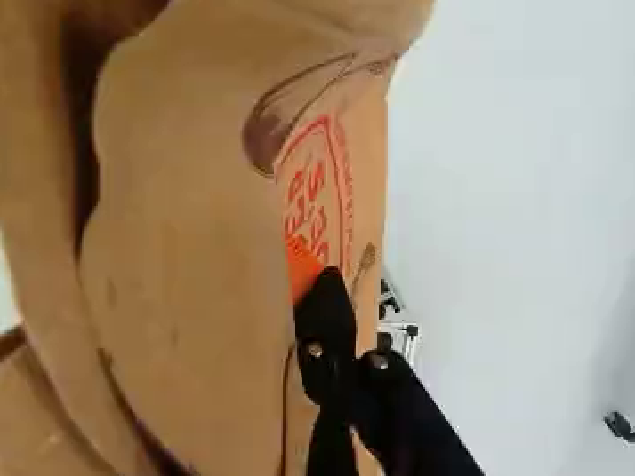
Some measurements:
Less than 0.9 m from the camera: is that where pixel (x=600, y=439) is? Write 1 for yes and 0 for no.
0
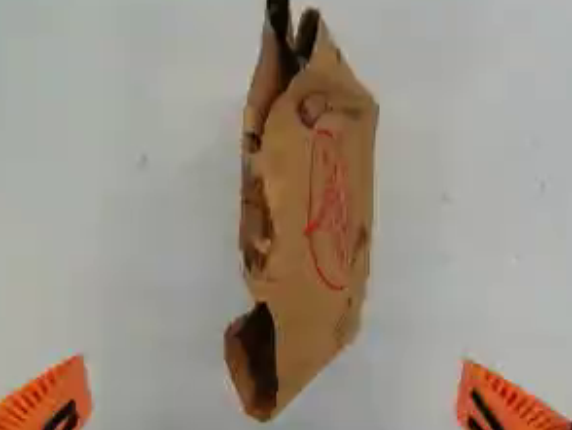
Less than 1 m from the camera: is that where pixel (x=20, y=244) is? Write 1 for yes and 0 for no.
1
